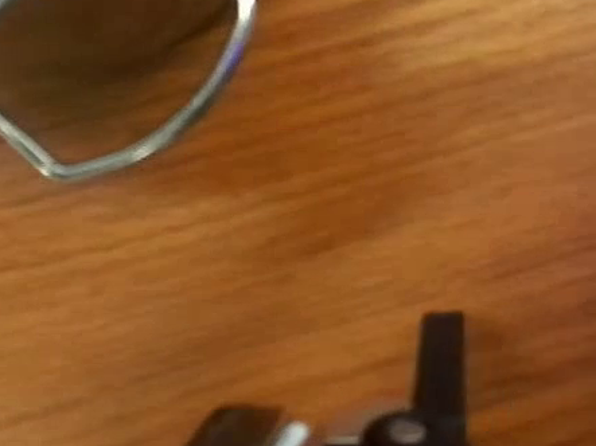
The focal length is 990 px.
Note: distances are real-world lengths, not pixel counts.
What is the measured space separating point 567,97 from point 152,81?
75mm

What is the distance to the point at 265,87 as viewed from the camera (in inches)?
7.25

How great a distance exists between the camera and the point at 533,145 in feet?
0.571

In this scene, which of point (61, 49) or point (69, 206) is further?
point (69, 206)

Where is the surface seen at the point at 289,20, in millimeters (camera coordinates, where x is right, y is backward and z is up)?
(-1, -182, 36)

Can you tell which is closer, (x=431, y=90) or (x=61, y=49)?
(x=61, y=49)

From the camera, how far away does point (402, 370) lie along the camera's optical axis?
183 mm

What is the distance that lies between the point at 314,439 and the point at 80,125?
72 millimetres

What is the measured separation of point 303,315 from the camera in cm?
18.8

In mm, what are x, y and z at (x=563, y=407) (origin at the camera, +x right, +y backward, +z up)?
(49, -178, -35)

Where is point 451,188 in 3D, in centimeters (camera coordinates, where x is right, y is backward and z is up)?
(2.8, -17.8, 0.6)

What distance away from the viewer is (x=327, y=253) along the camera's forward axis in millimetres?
185

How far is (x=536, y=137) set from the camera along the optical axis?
0.174m

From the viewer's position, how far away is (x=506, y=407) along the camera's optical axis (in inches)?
7.10

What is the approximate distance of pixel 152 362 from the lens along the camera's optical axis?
196 mm

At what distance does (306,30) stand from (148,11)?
37 millimetres

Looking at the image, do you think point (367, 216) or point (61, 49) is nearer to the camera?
point (61, 49)

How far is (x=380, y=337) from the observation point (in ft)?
0.605

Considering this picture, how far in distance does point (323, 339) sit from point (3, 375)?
0.206 ft

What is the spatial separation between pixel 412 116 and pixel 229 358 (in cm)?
5.7
